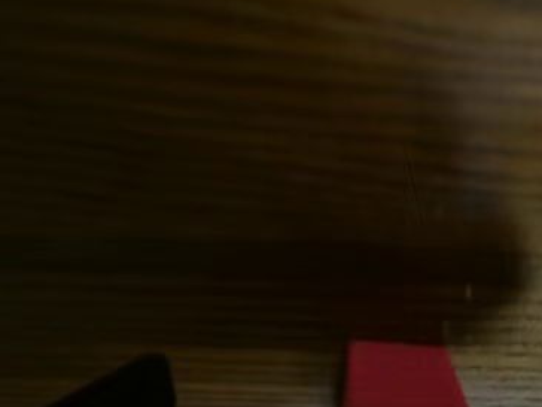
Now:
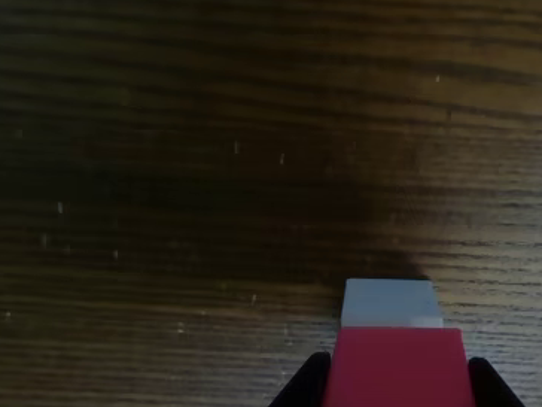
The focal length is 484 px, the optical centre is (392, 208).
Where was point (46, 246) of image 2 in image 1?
[451, 335]
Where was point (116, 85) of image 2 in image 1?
out of view
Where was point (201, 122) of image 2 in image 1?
out of view
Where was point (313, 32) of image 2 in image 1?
out of view
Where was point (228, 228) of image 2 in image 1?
out of view
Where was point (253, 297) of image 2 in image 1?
out of view
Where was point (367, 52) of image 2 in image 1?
out of view
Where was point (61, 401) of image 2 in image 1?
out of view
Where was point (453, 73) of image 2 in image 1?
out of view
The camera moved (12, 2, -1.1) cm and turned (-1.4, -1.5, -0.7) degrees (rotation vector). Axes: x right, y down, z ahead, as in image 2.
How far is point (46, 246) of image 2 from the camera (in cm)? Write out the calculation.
Same point in image 1: (451, 335)
Lens distortion: small
Corrected for the turn = (451, 335) rotated by (1.4, 1.5, 0.7) degrees = (462, 324)
Disparity in x = 462 - 46 = 416 px
Pixels from centre = 462 - 392 = 70 px
Depth = (focal length * move right - pixels from centre * move ahead) / disparity = (484 * 12 - 70 * (-1.1)) / 416 = (5808 - (-77)) / 416 = 5885 / 416 = 14.1 cm
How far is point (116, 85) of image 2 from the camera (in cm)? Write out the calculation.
Same point in image 1: out of view, so can't triangulate
Depth by eye ≈ 13.2 cm
